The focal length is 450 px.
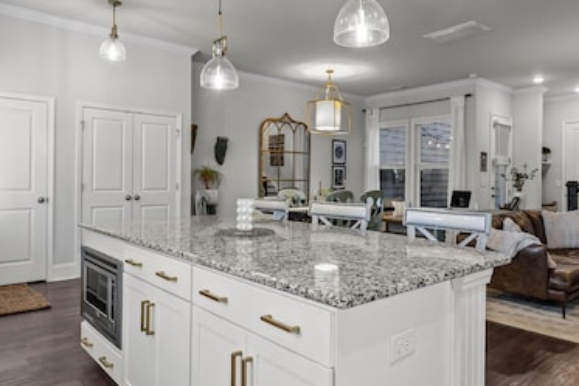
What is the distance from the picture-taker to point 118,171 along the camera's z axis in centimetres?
538

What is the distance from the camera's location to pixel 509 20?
4772mm

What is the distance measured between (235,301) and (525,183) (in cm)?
852

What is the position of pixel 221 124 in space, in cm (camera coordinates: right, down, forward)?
(-105, -105, 695)

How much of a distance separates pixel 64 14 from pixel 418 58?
4440 mm

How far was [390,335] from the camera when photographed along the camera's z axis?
1307mm

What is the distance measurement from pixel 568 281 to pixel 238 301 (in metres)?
3.54

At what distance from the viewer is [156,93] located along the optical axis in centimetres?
560

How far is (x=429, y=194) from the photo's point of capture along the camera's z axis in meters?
8.30

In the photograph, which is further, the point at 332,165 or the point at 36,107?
the point at 332,165

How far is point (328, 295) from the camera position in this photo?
45.4 inches

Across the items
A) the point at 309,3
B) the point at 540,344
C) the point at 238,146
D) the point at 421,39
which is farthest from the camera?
the point at 238,146

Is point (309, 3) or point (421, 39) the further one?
point (421, 39)

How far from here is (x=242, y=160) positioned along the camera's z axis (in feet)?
23.7

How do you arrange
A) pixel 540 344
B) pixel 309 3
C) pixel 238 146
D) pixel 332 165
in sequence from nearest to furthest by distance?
pixel 540 344
pixel 309 3
pixel 238 146
pixel 332 165

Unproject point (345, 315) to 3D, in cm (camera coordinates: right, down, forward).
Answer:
(15, 32, 118)

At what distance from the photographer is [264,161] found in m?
7.51

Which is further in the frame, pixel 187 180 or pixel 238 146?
pixel 238 146

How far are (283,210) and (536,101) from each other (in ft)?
22.8

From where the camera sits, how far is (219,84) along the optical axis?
10.3 ft

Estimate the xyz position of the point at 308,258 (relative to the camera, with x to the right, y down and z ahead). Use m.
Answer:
(0.07, 0.25, 1.70)

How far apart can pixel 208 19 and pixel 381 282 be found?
427cm

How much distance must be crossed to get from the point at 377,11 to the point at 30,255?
4.46m
